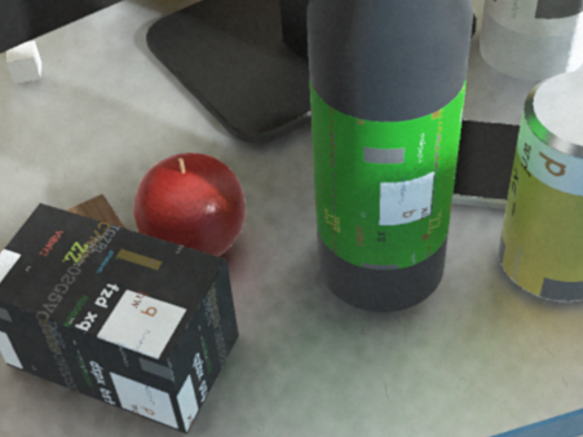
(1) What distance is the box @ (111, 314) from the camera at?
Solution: ~45.3 cm
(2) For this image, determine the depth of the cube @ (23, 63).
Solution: ~67.9 cm
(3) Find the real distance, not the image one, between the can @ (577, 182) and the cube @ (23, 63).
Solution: ~42.3 cm
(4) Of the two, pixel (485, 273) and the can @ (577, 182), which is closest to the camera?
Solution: the can @ (577, 182)
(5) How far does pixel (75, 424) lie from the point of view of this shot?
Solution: ~49.4 cm
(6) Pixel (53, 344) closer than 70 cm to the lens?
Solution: yes
